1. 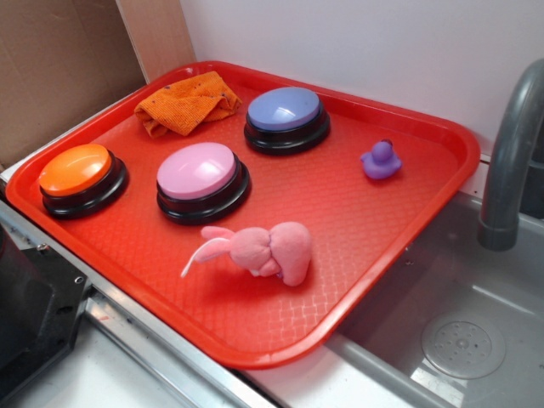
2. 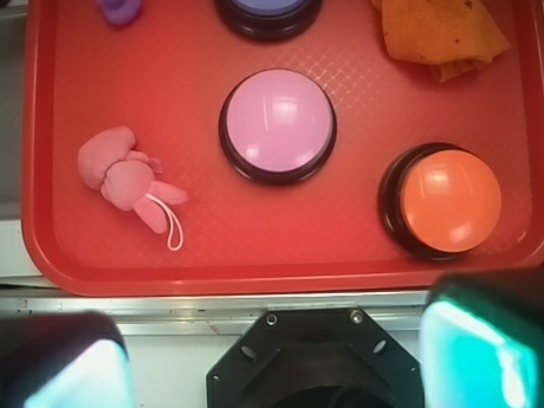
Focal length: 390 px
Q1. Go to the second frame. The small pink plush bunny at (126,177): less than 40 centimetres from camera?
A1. Yep.

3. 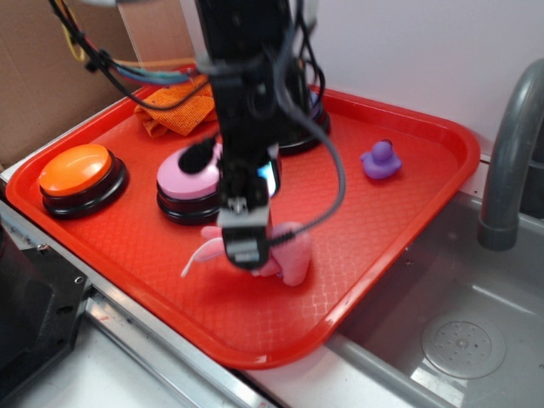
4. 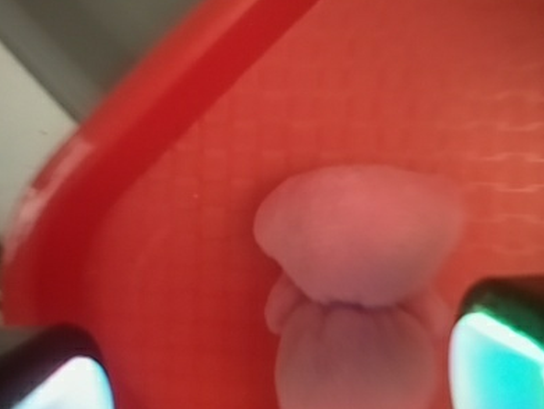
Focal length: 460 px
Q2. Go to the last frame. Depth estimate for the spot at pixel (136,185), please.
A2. The spot at pixel (136,185) has a depth from the camera of 13.0 centimetres.

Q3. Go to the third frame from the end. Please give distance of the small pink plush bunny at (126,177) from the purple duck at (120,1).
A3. Going straight from the small pink plush bunny at (126,177) to the purple duck at (120,1) covers 13.7 centimetres.

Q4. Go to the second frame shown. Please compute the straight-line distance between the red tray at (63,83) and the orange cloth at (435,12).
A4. A straight line from the red tray at (63,83) to the orange cloth at (435,12) would be 28.5 centimetres long.

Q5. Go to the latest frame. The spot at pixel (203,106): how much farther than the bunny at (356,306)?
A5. The front-to-back separation from the bunny at (356,306) back to the spot at pixel (203,106) is 2.9 centimetres.

